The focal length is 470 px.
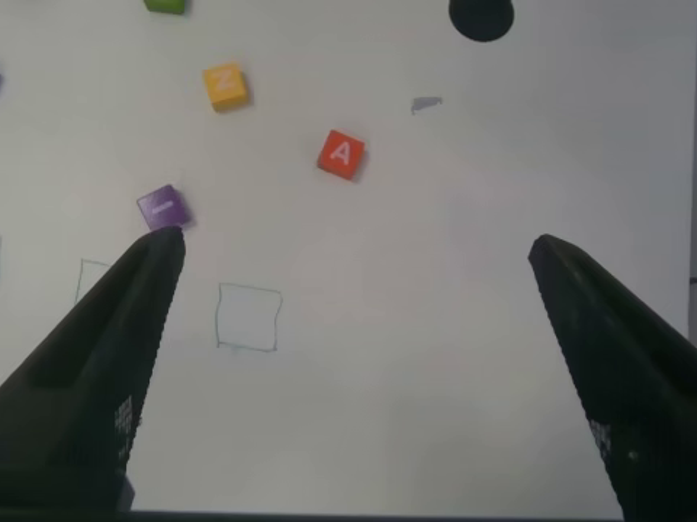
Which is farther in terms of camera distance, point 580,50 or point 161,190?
point 580,50

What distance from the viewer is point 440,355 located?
14.99 inches

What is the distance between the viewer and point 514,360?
0.387 meters

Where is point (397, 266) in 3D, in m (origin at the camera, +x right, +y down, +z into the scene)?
(0.039, 0.004, 0.387)

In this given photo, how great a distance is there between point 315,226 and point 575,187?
226mm

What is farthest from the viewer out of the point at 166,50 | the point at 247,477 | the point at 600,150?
the point at 600,150

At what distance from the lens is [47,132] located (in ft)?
1.215

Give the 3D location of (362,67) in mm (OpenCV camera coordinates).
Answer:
(11, -167, 408)

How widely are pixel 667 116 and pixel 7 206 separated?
566 millimetres

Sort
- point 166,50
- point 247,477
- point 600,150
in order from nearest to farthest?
point 247,477
point 166,50
point 600,150

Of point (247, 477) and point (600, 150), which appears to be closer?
point (247, 477)

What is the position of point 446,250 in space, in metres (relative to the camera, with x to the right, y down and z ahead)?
(0.080, -0.009, 0.394)

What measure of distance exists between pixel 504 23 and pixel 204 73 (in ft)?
0.879

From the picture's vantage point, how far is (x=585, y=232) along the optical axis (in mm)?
410

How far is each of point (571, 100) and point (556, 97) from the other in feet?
0.044

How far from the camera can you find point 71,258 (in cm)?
35.8

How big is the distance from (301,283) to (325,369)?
70 millimetres

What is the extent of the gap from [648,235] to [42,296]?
501mm

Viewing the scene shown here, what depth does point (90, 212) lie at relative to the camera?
0.365 m

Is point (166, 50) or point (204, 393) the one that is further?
point (166, 50)

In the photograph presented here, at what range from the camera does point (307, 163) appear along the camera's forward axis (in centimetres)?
39.1

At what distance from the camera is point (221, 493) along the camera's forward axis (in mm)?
347

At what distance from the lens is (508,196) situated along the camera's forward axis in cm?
40.7
